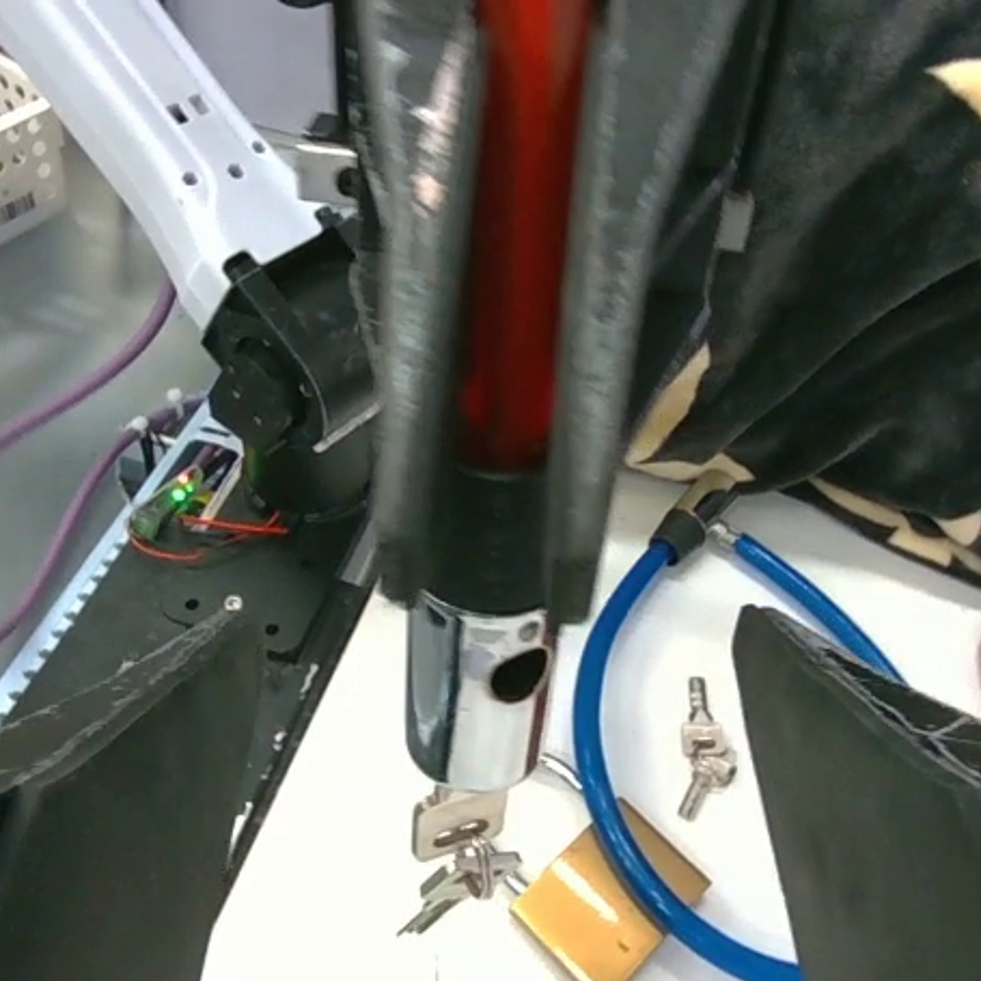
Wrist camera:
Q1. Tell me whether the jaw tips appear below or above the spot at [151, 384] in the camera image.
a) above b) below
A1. b

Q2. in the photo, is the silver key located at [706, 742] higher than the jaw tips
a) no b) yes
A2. a

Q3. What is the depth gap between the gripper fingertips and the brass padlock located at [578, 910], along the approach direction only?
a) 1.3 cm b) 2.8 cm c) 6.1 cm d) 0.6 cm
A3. b

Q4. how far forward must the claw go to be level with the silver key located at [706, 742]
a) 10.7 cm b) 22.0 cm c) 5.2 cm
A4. a

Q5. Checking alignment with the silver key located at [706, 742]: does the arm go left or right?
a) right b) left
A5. a

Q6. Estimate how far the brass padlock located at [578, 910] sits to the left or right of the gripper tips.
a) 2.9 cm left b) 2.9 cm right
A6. b

